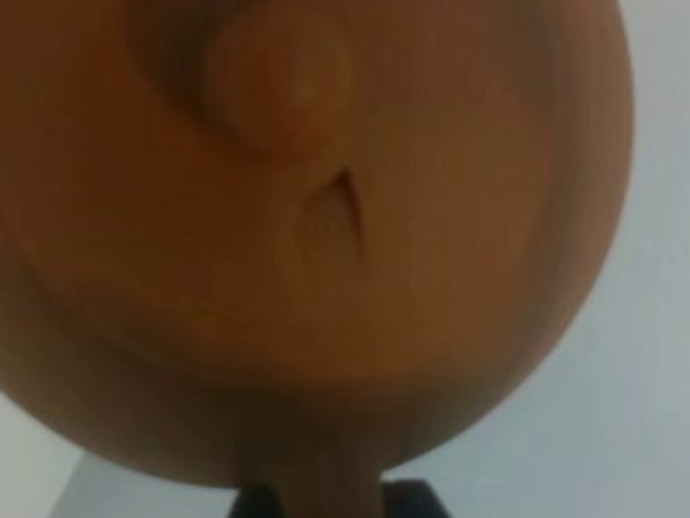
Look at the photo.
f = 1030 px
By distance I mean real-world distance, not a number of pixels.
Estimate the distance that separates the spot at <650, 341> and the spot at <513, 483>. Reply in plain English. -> I get 78 millimeters.
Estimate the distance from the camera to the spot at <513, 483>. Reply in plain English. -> The camera is 416 millimeters from the spot at <513, 483>.
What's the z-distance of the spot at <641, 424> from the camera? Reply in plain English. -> 410 millimeters from the camera.
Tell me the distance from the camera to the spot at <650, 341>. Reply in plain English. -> Approximately 399 millimeters.
